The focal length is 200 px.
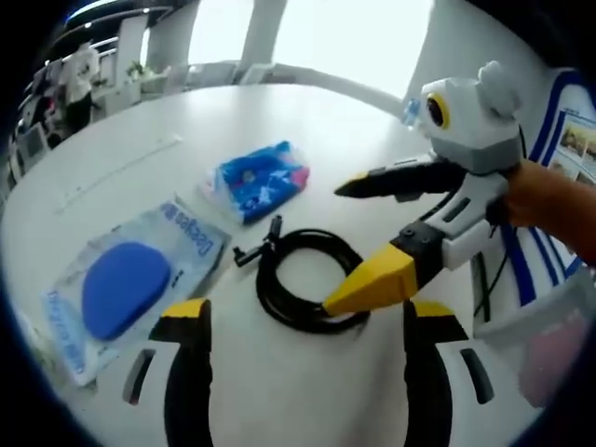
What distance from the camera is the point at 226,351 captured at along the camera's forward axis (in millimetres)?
112

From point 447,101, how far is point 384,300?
0.126m

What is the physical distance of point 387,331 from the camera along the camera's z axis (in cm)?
14.9

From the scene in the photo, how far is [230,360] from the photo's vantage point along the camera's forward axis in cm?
10.7

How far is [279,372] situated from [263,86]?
4.330 feet

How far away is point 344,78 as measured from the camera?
5.908ft

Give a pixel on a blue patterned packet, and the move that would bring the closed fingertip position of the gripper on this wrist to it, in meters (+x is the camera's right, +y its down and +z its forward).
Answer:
[259,179], offset (-0.054, -0.099, 0.110)

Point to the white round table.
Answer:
[121,158]

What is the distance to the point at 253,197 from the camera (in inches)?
8.48

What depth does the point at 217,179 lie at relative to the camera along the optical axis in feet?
0.626

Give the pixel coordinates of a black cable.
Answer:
[303,279]

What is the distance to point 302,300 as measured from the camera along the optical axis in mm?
148

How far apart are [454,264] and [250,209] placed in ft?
0.613

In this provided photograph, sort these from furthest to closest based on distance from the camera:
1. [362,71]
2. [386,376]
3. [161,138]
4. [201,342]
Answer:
[362,71], [161,138], [386,376], [201,342]

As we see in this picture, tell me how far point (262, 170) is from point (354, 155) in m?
0.253

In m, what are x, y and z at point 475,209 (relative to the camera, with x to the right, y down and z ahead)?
(0.092, -0.005, 0.078)

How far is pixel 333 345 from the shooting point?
0.436 feet

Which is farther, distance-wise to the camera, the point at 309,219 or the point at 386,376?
the point at 309,219

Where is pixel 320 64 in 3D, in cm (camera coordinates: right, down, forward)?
(17.8, -184.9, 183.6)

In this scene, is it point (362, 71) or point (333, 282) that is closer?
point (333, 282)
